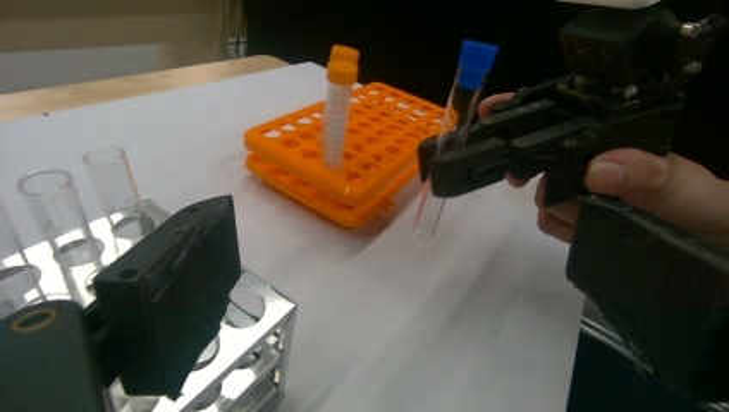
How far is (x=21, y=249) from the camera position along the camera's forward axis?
0.137 meters

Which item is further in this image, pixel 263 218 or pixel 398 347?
pixel 263 218

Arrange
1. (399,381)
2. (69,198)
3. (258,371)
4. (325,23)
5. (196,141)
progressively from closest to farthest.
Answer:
(69,198)
(258,371)
(399,381)
(196,141)
(325,23)

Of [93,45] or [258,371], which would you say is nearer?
[258,371]

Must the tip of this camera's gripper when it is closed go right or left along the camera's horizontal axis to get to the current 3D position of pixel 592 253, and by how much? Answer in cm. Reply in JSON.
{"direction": "right", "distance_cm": 4.1}

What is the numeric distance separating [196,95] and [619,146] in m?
0.443

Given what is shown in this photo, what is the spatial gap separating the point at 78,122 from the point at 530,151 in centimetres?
40.2

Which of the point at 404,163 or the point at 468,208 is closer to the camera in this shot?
the point at 404,163

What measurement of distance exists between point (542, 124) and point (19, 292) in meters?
0.261

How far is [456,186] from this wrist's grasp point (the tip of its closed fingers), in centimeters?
8.9

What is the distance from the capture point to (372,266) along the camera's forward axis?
291 millimetres

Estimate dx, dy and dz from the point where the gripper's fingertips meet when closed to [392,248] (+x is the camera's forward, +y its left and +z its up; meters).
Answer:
(0.203, -0.014, -0.033)

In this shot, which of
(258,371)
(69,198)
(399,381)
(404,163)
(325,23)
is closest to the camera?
(69,198)

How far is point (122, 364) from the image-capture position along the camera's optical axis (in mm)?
67

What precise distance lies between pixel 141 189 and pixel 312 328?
18.8 centimetres

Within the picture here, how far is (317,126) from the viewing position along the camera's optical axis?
0.354 metres

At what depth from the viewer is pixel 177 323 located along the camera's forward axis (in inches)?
2.85

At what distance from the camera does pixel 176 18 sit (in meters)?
1.579

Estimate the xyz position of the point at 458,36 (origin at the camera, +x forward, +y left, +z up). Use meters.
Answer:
(1.072, -0.270, 0.489)

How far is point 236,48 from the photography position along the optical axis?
70.82 inches

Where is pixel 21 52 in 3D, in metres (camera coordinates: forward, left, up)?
(1.283, 1.185, 0.533)

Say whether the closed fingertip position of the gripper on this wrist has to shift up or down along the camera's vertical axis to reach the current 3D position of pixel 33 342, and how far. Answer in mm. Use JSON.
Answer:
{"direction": "down", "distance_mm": 18}

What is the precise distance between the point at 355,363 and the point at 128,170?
16.0 cm

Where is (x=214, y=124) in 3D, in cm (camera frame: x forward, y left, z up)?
(41.0, 16.5, 9.0)

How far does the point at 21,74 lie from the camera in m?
1.321

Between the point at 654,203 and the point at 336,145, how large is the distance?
0.662 feet

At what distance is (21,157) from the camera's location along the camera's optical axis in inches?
11.96
